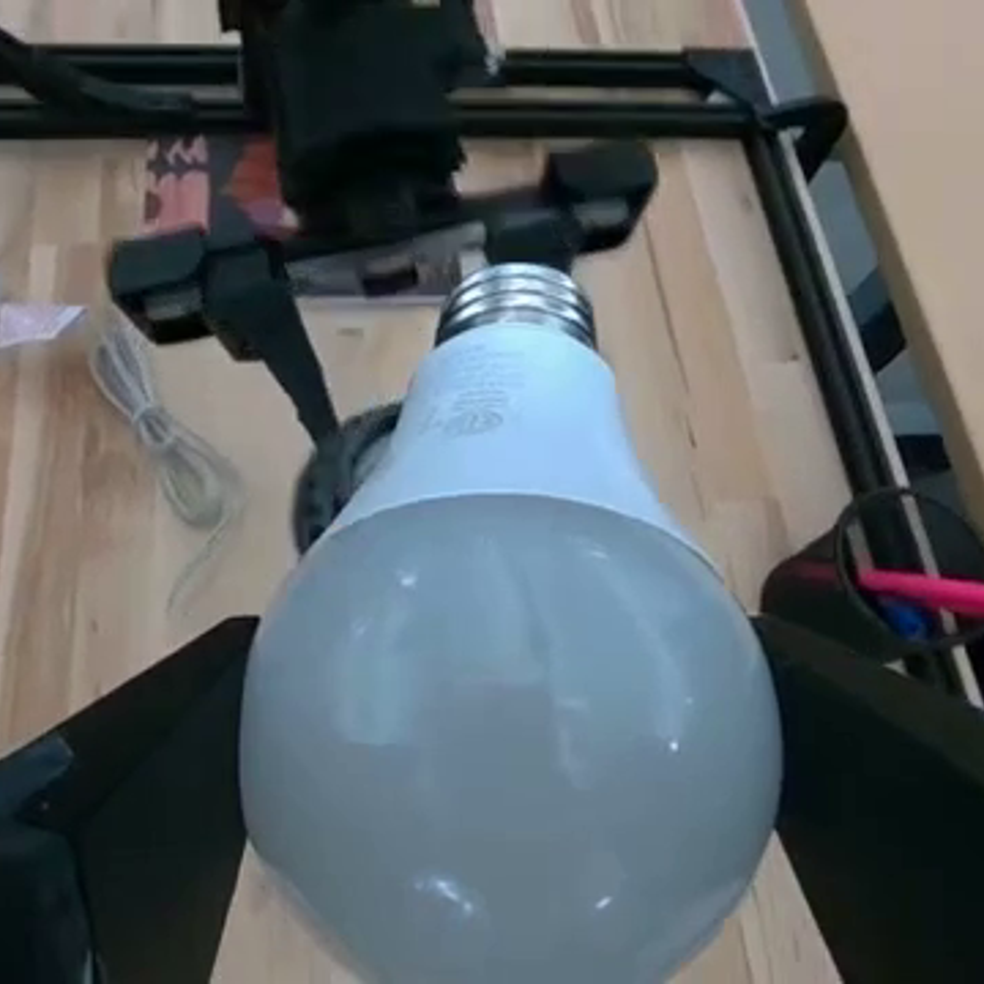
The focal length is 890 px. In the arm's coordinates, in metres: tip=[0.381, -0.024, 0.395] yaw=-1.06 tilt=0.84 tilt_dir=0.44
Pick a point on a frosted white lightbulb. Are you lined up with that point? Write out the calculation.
Frosted white lightbulb: at (498, 681)
Spot straight below the gripper: (509, 645)
Error right in the image ≈ -0.006 m
Error up in the image ≈ -0.014 m
Image right, in the arm's axes = (cos(yaw), sin(yaw)) = (cos(-1.06), sin(-1.06)) = (0.489, -0.872)
Image up, in the arm's axes = (-sin(yaw), cos(yaw)) = (0.872, 0.489)
Move = error right × image right + error up × image up = -0.006 × (0.489, -0.872) + (-0.014) × (0.872, 0.489) = (-0.015, -0.002) m
New position = tip + move = (0.381, -0.024) + (-0.015, -0.002) = (0.366, -0.026) m
Distance to move = √((-0.015)² + (-0.002)²) = 0.015 m
Lined up (within 0.02 m)? 0.015 < 0.02, so yes
